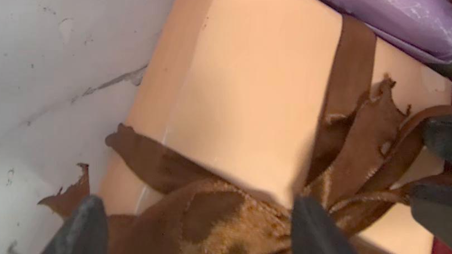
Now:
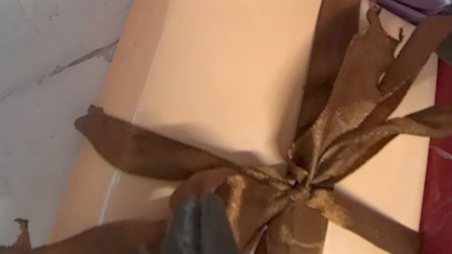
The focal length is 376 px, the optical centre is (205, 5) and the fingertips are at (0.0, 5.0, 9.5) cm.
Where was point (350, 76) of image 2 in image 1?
[359, 137]
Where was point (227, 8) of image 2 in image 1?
[252, 42]
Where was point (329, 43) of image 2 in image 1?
[345, 79]
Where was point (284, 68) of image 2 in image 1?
[303, 106]
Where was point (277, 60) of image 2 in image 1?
[296, 97]
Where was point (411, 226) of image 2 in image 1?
out of view
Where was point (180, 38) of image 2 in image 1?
[207, 70]
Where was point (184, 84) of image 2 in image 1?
[209, 112]
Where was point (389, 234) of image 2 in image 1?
out of view
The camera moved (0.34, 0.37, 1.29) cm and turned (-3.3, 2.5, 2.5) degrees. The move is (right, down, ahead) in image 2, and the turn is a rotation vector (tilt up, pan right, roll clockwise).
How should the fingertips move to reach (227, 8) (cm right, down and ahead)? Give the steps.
In image 1: (252, 42)
Lens distortion: small, but non-square pixels can throw off triangulation
Depth ≈ 12.7 cm
Right of the camera = (x − centre x) × depth / focal length = (227 − 205) × 12.7 / 376 = 0.7 cm
Down from the camera = (y − centre y) × depth / focal length = (8 − 5) × 12.7 / 376 = 0.1 cm
Offset = (right, down, depth) − fingertips = (0.7, 0.1, 12.7) − (0.0, 5.0, 9.5) = (0.7, -4.9, 3.2) cm
Between the fingers? no
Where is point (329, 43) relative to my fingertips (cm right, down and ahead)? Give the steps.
In image 1: (345, 79)
Lens distortion: small
Without the rotation = (345, 79) rotated by (3.3, -2.5, -2.5) degrees = (328, 50)
Shift in y = 50 − 43 = 7 px, too small to triangulate
Depth ≈ 14.2 cm
Right of the camera = (x − centre x) × depth / focal length = (329 − 205) × 14.2 / 376 = 4.7 cm
Down from the camera = (y − centre y) × depth / focal length = (43 − 5) × 14.2 / 376 = 1.4 cm
Offset = (right, down, depth) − fingertips = (4.7, 1.4, 14.2) − (0.0, 5.0, 9.5) = (4.7, -3.6, 4.7) cm
Between the fingers? no
